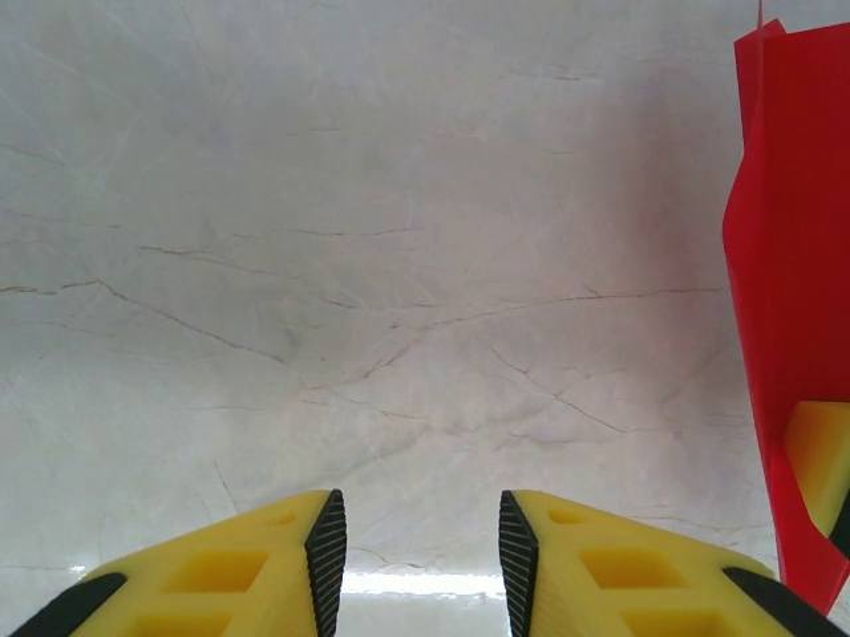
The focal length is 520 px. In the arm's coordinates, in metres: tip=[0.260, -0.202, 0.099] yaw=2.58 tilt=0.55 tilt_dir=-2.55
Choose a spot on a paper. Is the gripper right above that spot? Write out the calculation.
Paper: at (794, 266)
Spot straight below the gripper: (359, 437)
Gap right in the image ≈ 0.122 m
Gap up in the image ≈ 0.053 m
Image right, in the arm's axes = (cos(yaw), sin(yaw)) = (cos(2.58), sin(2.58)) = (-0.846, 0.533)
Image up, in the arm's axes = (-sin(yaw), cos(yaw)) = (-0.533, -0.846)
Move = gap right × image right + gap up × image up = 0.122 × (-0.846, 0.533) + 0.053 × (-0.533, -0.846) = (-0.131, 0.020) m
New position = tip + move = (0.260, -0.202) + (-0.131, 0.020) = (0.129, -0.182) m
Length of the move = √((-0.131)² + 0.020²) = 0.133 m
Lined up (within 0.02 m)? 0.133 ≥ 0.02, so no
